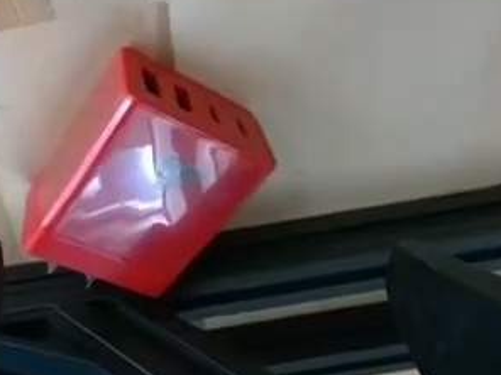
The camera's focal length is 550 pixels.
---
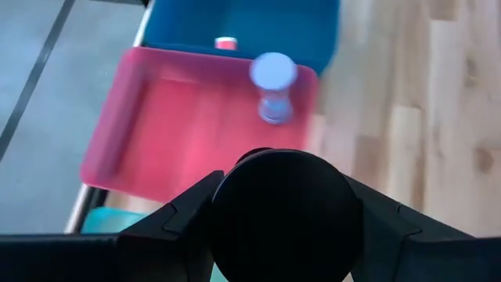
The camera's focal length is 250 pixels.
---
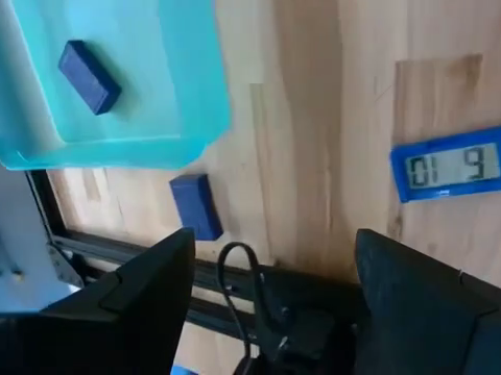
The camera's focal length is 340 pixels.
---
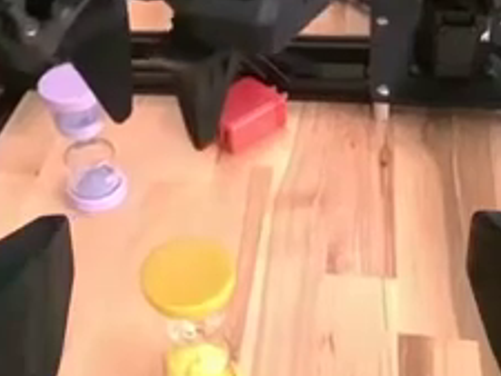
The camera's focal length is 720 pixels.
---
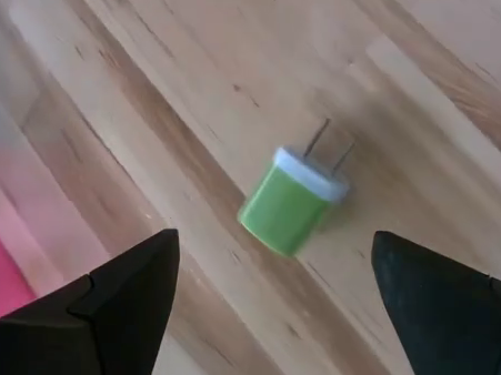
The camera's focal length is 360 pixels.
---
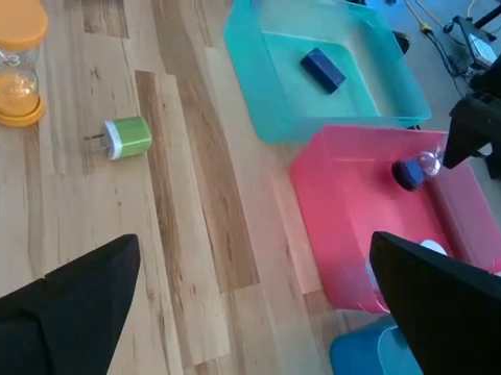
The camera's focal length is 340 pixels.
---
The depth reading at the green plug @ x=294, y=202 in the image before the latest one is 130mm.
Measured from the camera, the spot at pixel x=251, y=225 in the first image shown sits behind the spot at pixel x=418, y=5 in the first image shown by 37mm.
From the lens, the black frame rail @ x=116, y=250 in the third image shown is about 398mm away.
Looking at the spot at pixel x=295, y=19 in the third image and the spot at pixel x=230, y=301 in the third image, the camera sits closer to the spot at pixel x=295, y=19 in the third image.
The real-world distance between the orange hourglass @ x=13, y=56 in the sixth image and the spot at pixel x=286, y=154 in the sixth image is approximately 280mm.
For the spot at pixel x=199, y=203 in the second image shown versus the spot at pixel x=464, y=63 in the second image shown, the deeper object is the spot at pixel x=464, y=63 in the second image shown.
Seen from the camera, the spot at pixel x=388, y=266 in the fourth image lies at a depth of 465mm.
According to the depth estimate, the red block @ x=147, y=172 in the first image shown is 131mm from the camera.
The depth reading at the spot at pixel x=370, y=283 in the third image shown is 93mm.
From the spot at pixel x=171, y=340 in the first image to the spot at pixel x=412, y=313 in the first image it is 78mm.
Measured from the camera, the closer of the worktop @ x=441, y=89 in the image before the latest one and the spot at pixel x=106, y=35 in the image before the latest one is the worktop @ x=441, y=89 in the image before the latest one.
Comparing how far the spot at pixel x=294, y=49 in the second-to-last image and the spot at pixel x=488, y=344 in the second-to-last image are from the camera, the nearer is the spot at pixel x=488, y=344 in the second-to-last image.
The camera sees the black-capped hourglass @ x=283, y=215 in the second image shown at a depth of 71mm.
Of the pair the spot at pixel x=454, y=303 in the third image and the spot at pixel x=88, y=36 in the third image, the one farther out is the spot at pixel x=88, y=36 in the third image.
